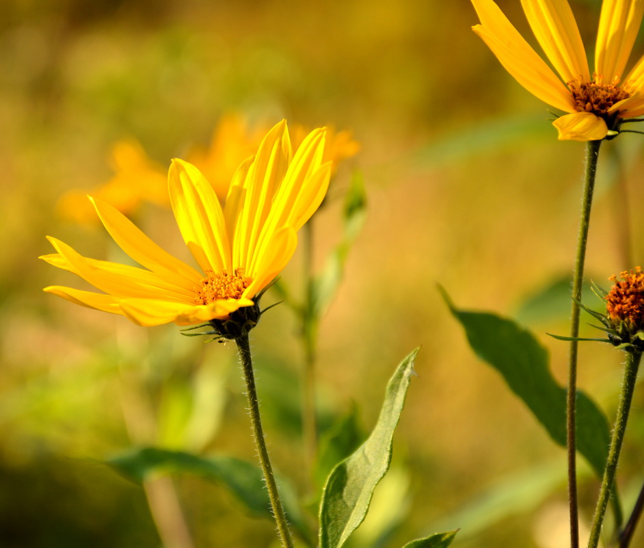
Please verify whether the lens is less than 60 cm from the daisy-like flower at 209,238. yes
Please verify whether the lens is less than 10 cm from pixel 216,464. no
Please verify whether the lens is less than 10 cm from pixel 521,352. no
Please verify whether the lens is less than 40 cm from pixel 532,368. yes
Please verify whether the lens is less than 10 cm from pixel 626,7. no
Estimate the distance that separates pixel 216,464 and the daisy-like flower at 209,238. 0.070 m
